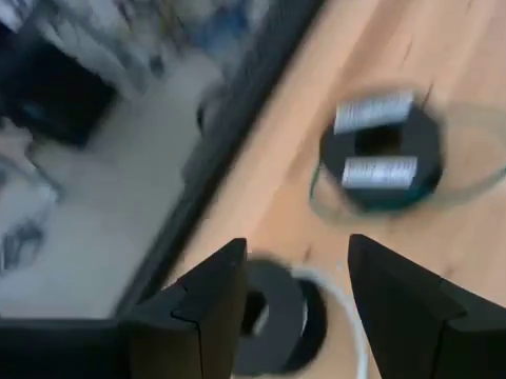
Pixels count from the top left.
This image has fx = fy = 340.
the black spool at (403, 140) side relative to gripper (left/right) ... Right.
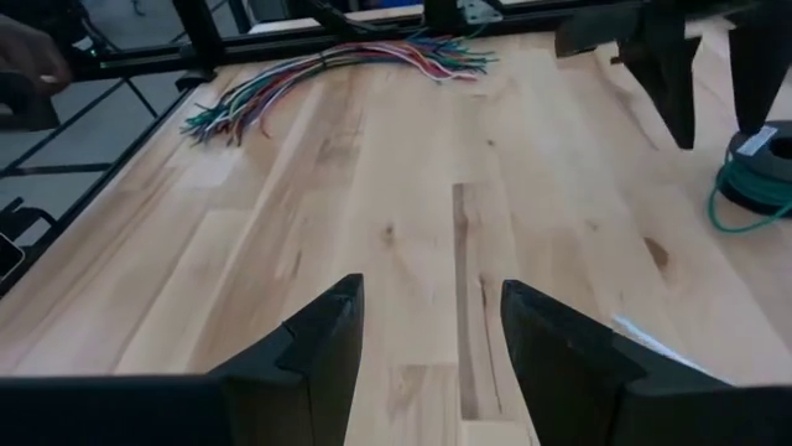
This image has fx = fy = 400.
the small black spool side relative to gripper (left/right) ... Right.
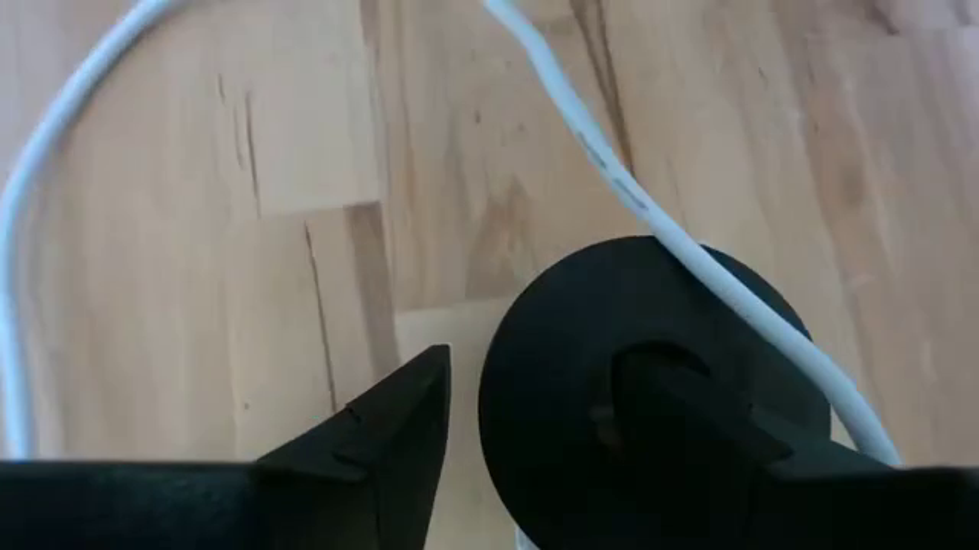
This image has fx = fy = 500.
the black disc side relative to gripper (left/right) ... Right.
